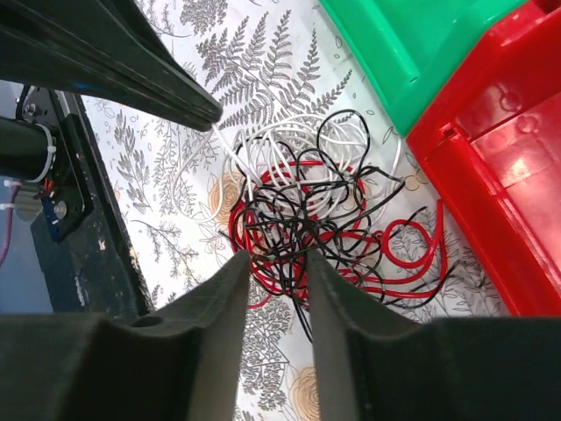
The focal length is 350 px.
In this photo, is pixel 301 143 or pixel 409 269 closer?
pixel 409 269

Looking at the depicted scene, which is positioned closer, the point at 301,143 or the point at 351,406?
the point at 351,406

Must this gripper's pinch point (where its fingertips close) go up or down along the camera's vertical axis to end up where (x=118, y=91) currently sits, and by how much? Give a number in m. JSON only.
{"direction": "up", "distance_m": 0.058}

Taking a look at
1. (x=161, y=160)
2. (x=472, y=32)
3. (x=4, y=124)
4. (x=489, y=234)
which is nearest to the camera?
(x=472, y=32)

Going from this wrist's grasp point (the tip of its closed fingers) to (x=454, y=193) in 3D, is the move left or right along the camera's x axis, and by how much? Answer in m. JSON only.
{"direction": "right", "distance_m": 0.076}

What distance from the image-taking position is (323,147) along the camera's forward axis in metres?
0.221

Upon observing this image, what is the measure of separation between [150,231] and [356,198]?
18.5cm

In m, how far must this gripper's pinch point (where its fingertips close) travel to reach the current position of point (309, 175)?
0.089

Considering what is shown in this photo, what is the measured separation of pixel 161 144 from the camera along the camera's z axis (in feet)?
0.980

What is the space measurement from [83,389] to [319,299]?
7.0 centimetres

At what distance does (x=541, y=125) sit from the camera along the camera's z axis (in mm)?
161

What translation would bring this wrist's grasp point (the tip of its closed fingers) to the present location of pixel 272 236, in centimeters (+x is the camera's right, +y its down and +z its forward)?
(-0.4, -0.5, 7.3)

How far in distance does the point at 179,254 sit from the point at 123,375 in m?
0.250

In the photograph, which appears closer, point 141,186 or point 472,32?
point 472,32

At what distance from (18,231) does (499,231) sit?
0.502m

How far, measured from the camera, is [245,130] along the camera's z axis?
0.253 metres

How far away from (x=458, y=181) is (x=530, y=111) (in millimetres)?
60

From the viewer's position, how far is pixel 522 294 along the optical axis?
132 millimetres

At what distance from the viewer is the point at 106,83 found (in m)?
0.106

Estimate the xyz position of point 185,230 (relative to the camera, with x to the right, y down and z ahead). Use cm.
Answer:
(-7.7, 1.3, 27.6)

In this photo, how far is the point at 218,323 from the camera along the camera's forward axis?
74 mm

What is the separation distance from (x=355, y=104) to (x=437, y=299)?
0.122 m

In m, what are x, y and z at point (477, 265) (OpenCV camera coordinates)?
(0.099, 0.026, 0.172)

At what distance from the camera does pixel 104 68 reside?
4.12 inches

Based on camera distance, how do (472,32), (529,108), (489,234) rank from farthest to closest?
1. (529,108)
2. (489,234)
3. (472,32)

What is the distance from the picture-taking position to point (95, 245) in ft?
1.128

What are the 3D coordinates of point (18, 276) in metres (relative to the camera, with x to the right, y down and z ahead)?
(-0.318, 0.076, 0.413)
